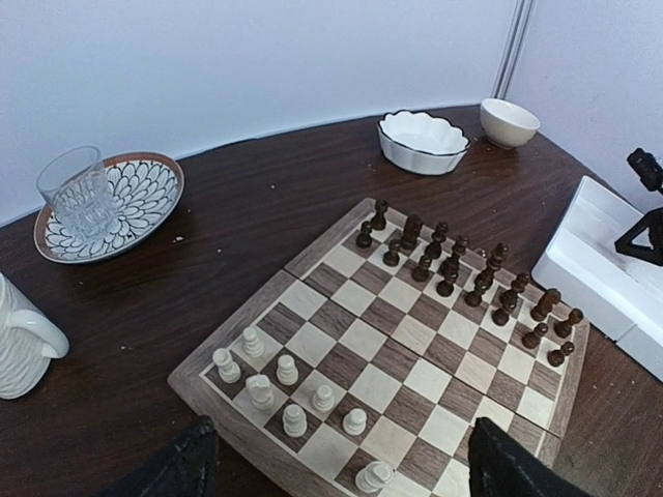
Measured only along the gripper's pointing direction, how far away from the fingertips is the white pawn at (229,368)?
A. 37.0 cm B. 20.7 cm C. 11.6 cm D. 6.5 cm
C. 11.6 cm

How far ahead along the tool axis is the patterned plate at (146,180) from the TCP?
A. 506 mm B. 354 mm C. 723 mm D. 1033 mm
B. 354 mm

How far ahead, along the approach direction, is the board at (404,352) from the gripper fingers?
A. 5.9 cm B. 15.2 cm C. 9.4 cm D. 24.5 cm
B. 15.2 cm

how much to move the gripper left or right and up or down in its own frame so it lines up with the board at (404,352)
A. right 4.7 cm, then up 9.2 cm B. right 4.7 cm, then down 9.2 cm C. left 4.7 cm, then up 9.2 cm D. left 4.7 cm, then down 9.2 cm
B. right 4.7 cm, then down 9.2 cm

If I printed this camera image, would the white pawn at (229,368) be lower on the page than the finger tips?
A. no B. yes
A. no

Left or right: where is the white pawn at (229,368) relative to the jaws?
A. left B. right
A. left

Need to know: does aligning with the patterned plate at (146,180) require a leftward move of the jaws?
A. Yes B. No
A. Yes

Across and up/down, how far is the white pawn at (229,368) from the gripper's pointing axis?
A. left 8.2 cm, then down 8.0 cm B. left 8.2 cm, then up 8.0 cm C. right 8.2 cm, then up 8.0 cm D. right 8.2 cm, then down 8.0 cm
A. left 8.2 cm, then down 8.0 cm

